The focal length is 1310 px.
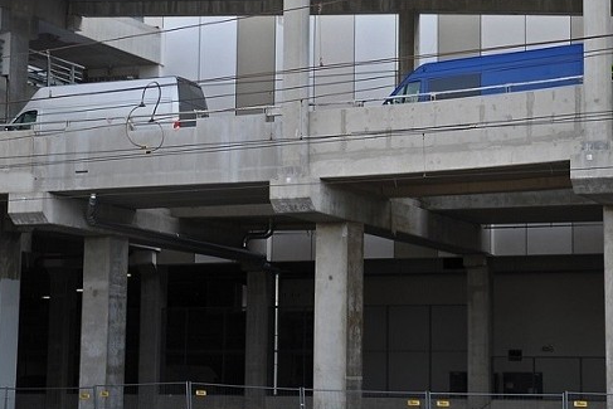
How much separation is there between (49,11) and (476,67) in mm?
15833

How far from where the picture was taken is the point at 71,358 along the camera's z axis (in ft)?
182

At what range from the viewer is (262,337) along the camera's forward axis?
47.6 meters

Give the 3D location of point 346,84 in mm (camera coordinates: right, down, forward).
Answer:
(1421, -4220, 45952)

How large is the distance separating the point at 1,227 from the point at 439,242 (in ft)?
44.5

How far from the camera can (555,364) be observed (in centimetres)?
4781

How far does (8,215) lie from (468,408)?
16.0 meters

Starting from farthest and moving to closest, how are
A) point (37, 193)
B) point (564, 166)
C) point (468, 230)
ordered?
point (468, 230), point (37, 193), point (564, 166)

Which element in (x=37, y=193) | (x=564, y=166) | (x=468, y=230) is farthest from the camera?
(x=468, y=230)

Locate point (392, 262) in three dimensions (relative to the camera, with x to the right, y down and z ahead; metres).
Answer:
(3.32, 2.24, 50.65)

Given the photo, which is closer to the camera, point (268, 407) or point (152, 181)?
point (152, 181)

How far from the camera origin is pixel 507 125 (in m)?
29.8

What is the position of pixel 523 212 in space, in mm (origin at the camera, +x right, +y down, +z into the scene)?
(6695, 235, 40280)

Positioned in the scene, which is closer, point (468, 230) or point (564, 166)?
point (564, 166)

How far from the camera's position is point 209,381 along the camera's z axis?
177 feet

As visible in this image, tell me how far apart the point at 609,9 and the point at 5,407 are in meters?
21.1

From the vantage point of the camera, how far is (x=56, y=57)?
46755 millimetres

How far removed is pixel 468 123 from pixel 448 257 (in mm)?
18754

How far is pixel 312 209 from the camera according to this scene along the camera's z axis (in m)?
32.2

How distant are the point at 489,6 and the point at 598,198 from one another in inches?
410

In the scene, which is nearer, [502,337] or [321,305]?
[321,305]

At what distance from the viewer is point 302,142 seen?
32.1 metres

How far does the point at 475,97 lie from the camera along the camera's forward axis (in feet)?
99.6
